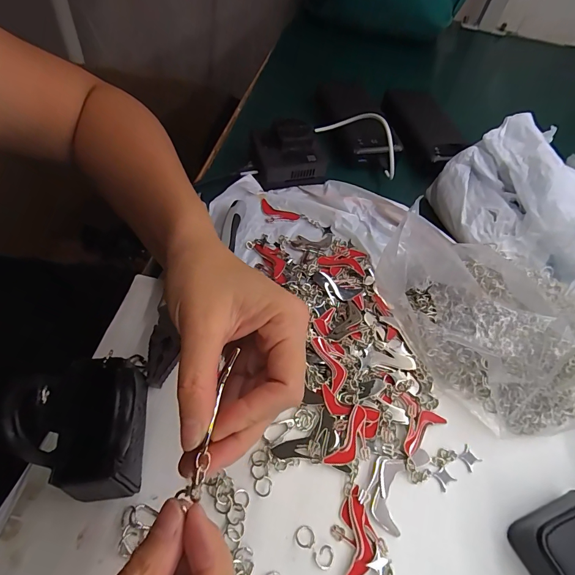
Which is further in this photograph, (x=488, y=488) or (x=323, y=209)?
(x=323, y=209)

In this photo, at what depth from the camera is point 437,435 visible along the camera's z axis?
0.886 feet

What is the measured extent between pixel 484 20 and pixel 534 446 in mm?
798

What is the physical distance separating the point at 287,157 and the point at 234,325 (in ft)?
0.849

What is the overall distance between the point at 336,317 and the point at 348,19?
0.603m

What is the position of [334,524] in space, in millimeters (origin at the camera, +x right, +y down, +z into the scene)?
(31, 157, 235)

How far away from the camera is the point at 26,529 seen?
0.708 ft

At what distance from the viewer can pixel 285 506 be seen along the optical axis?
0.236 m

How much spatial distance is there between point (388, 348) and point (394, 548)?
137 millimetres

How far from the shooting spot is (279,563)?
8.66 inches

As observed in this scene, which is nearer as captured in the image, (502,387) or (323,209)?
(502,387)

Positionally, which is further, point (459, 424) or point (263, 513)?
point (459, 424)

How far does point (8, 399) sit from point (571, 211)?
0.440m

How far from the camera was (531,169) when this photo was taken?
13.46 inches

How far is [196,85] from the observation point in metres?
0.983

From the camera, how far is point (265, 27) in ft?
2.595

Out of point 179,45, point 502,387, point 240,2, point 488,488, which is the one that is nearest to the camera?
point 488,488

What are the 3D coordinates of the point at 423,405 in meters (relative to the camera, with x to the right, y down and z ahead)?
(0.108, 0.094, 0.282)

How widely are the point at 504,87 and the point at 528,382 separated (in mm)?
824

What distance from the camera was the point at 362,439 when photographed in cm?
26.0

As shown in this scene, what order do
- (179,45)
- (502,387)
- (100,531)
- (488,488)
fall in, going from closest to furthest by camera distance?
(100,531)
(488,488)
(502,387)
(179,45)

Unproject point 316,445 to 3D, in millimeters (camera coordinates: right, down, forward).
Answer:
(21, 114, 256)

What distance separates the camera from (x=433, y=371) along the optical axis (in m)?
0.296
